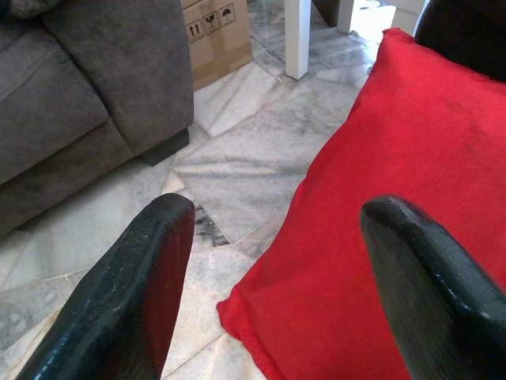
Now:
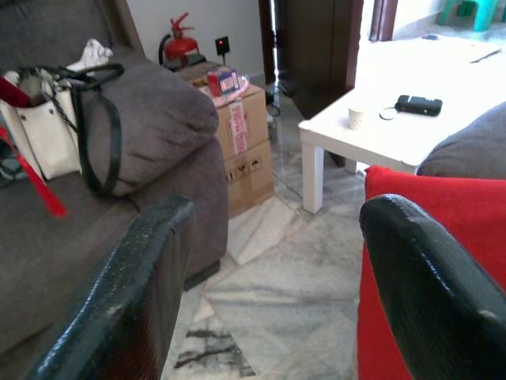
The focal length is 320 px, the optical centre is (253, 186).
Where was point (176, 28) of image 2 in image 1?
out of view
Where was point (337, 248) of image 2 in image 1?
[322, 116]
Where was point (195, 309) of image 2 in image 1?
[163, 184]
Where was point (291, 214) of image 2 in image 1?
[271, 81]
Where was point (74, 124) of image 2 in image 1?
out of view
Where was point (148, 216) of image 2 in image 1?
on the gripper
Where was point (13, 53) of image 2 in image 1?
out of view
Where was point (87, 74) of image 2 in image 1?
out of view
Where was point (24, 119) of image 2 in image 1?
out of view
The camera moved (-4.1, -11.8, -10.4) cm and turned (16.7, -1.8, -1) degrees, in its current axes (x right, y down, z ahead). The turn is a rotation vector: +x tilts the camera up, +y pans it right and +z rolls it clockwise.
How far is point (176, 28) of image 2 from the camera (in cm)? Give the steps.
Same point in image 1: out of view, so can't triangulate
Depth by eye: about 134.5 cm
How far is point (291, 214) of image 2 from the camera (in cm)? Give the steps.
Same point in image 1: (271, 81)
Lens distortion: small
Without the rotation = (271, 81) rotated by (-16.7, 1.8, 1) degrees = (281, 178)
Parallax in y = 178 - 214 = -36 px
Pixels from centre = 178 - 186 = -8 px
Depth = (focal length * move down - pixels from centre * move ahead) / parallax = (320 * (-11.8) - (-8) * (-10.4)) / (-36) = (-3776 - 83.2) / (-36) = -3859.2 / (-36) = 107.2 cm
